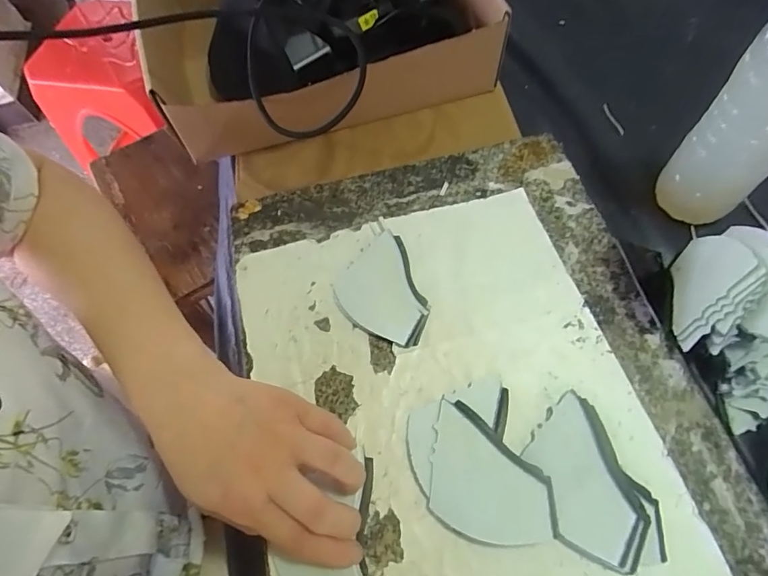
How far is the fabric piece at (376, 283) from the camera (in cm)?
34.6
